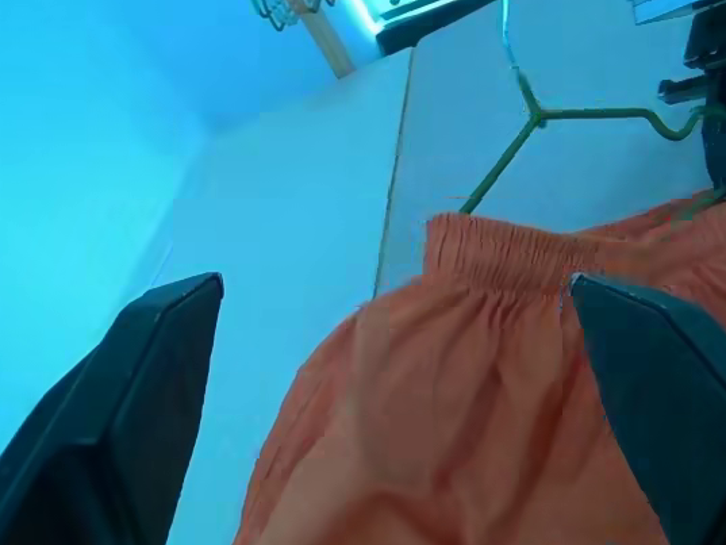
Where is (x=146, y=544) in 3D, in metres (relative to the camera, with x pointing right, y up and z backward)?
(-0.029, -0.036, -0.070)

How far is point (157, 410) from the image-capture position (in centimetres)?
7.0

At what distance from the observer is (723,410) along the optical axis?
6.6 cm

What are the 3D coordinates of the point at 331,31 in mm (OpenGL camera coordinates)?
(-47, 366, -799)

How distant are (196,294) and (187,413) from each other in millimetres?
19

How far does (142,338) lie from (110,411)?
1.2cm

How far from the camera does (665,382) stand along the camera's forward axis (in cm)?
7.8

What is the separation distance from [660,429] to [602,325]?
2.2 centimetres

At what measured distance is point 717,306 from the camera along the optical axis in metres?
0.264

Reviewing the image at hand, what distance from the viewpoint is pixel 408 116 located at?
64.1cm

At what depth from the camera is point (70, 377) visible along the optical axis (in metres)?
0.066

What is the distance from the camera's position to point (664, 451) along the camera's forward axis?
79 mm

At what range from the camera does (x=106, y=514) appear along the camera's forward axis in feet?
0.209

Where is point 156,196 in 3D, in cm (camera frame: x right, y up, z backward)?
(-32.3, 11.9, -81.9)

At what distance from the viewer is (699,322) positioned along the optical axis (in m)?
0.076

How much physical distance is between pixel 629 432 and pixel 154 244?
789mm

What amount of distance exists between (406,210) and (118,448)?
18.63 inches

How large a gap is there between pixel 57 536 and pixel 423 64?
0.740 meters
